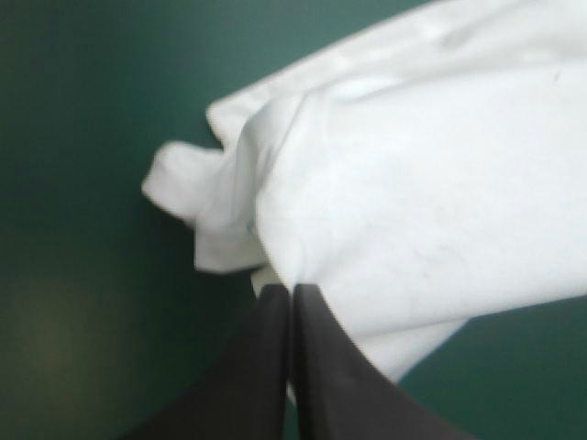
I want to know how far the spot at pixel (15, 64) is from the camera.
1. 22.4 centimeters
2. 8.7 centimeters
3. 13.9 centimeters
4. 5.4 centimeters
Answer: 1. 22.4 centimeters
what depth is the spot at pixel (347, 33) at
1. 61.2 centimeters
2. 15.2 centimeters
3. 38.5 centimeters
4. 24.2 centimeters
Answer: 4. 24.2 centimeters
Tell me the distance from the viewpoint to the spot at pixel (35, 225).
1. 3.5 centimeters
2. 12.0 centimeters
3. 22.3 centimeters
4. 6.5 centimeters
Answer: 3. 22.3 centimeters
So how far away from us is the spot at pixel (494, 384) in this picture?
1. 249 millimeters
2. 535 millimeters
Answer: 1. 249 millimeters
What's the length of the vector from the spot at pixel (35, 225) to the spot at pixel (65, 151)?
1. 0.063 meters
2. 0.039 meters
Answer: 2. 0.039 meters
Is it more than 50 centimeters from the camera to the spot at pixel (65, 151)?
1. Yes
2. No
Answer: 2. No
